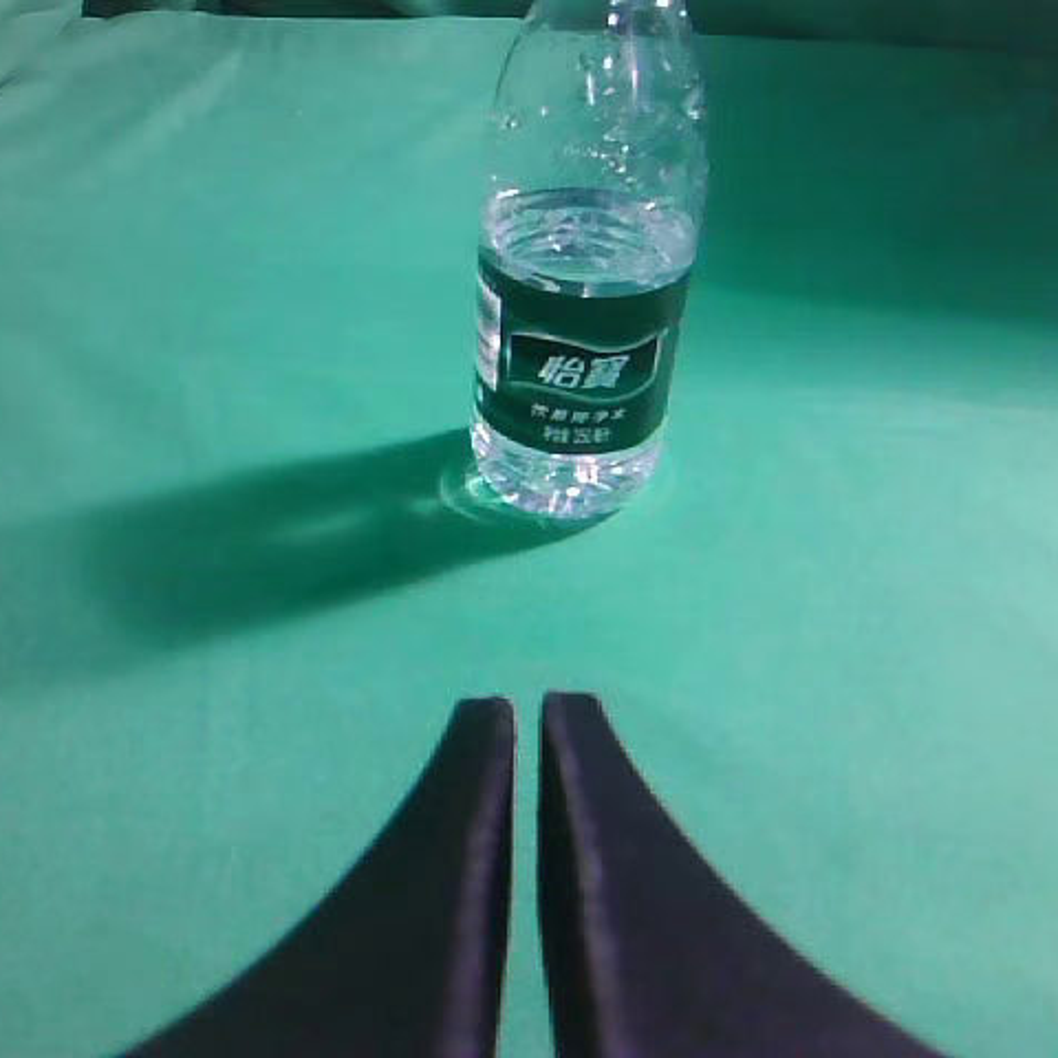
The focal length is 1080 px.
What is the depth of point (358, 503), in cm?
33.8
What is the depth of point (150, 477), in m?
0.343
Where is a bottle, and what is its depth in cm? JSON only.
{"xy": [598, 166], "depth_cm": 26.9}
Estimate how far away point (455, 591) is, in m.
0.311
